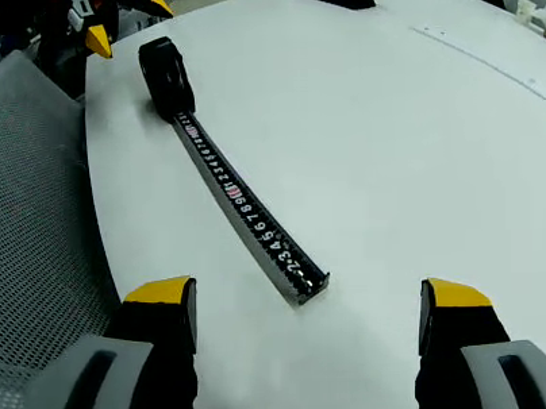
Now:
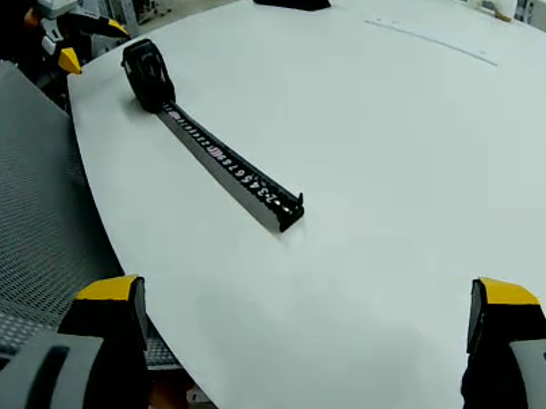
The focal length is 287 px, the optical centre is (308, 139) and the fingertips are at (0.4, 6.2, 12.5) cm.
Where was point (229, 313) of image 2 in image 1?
[235, 380]
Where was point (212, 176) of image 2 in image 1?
[228, 219]
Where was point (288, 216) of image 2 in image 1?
[310, 290]
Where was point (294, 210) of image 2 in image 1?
[318, 285]
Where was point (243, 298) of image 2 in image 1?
[252, 368]
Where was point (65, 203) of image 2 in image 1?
[65, 227]
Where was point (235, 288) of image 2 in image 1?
[244, 356]
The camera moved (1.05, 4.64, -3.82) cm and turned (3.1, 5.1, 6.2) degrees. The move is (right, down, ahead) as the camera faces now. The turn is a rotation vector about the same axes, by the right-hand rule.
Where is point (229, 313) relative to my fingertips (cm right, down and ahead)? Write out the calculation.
In image 1: (235, 380)
Lens distortion: too large to triangulate
Depth by eye ≈ 15.1 cm
Right of the camera ≈ -5.0 cm
Down from the camera ≈ 11.0 cm
Offset = (right, down, depth) − fingertips = (-5.0, 11.0, 15.1) − (0.4, 6.2, 12.5) = (-5.4, 4.8, 2.6) cm
Between the fingers? no
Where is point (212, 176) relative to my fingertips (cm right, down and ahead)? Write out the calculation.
In image 1: (228, 219)
Lens distortion: small
Corrected for the turn = (228, 219) rotated by (-3.1, -5.1, -6.2) degrees = (209, 249)
Parallax in y = 249 − 176 = 73 px
Pixels from centre = 249 − 139 = 110 px
Depth = (focal length × move down − pixels from centre × move ahead) / parallax = (287 × 4.64 − 110 × (-3.82)) / 73 = (1331.68 − (-420.2)) / 73 = 1751.88 / 73 = 24.0 cm
Right of the camera ≈ -8.4 cm
Down from the camera ≈ 3.2 cm
Offset = (right, down, depth) − fingertips = (-8.4, 3.2, 24.0) − (0.4, 6.2, 12.5) = (-8.8, -3.0, 11.5) cm
Between the fingers? no
